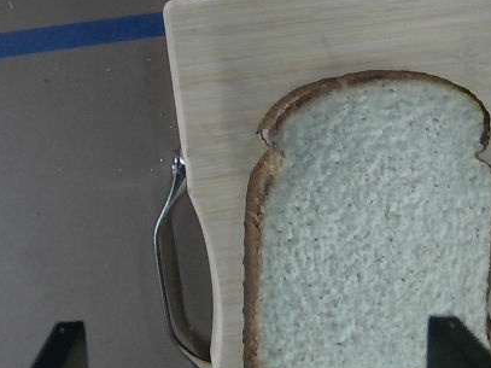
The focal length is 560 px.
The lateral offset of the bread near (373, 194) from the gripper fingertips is 0.05 metres right.
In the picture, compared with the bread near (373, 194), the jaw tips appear lower.
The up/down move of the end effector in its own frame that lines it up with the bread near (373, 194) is 0.02 metres up.
